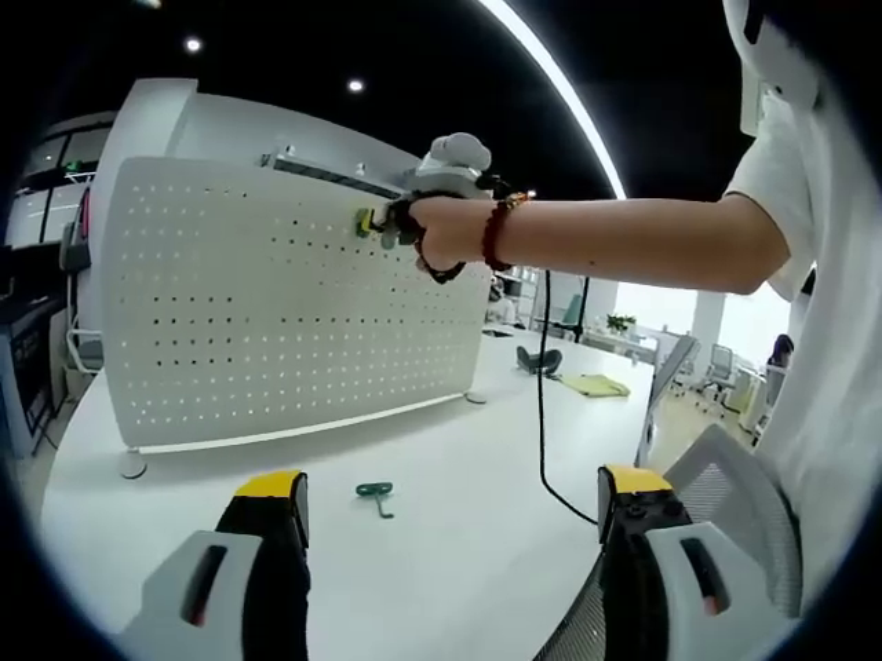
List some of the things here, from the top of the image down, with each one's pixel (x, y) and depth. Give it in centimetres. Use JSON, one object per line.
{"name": "green potted plant", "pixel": [616, 324], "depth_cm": 358.5}
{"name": "yellow cloth", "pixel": [587, 384], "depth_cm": 90.3}
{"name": "white office chair", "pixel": [678, 386], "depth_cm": 375.2}
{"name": "green hook", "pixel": [378, 489], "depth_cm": 30.1}

